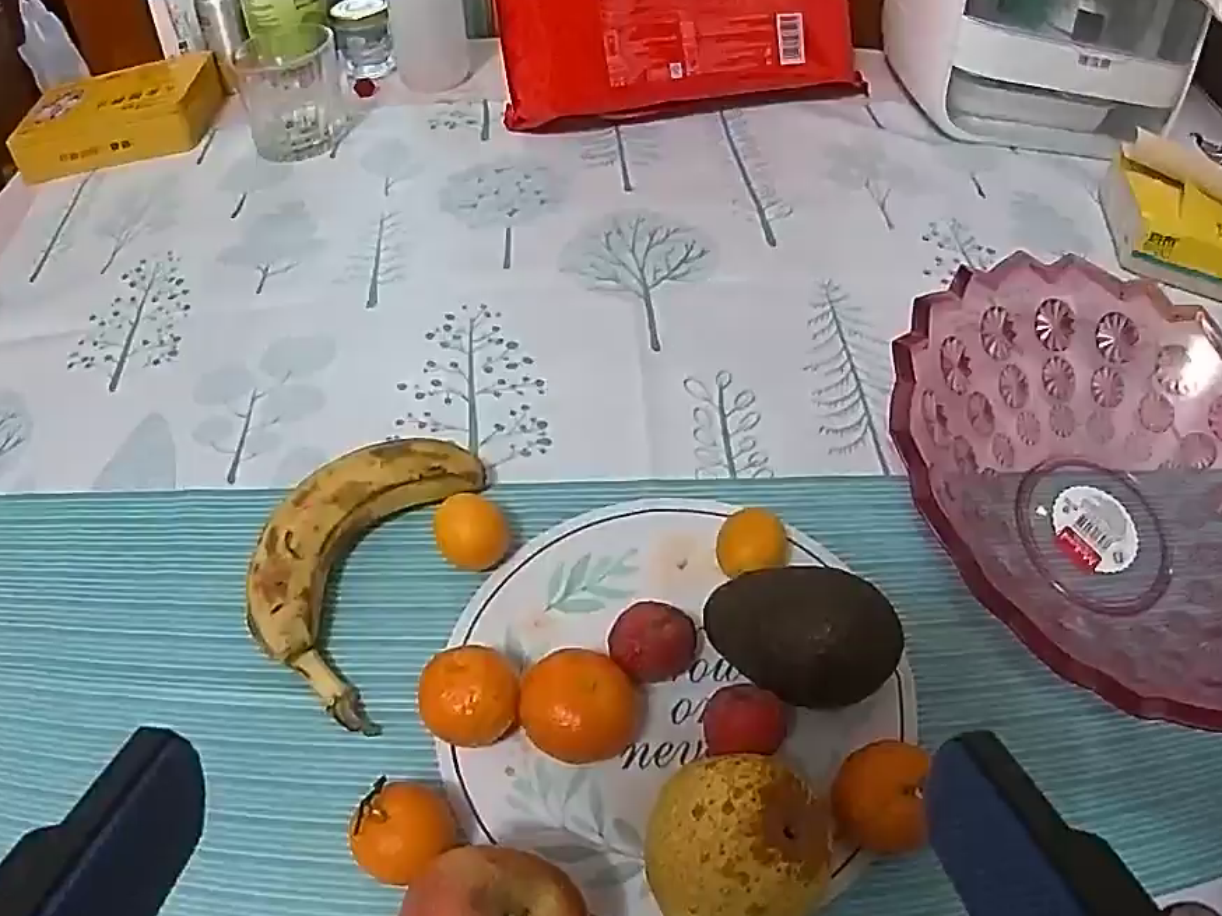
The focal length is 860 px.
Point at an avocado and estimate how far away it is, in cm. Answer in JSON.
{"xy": [806, 634], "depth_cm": 31.3}
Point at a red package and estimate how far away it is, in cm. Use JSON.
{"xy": [673, 16], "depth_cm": 54.8}
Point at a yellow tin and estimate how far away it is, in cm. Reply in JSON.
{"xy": [113, 118], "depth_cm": 59.7}
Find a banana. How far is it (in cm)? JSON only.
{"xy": [316, 547], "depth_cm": 37.2}
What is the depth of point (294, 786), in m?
0.331
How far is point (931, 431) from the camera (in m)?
0.369
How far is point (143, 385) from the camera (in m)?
0.470
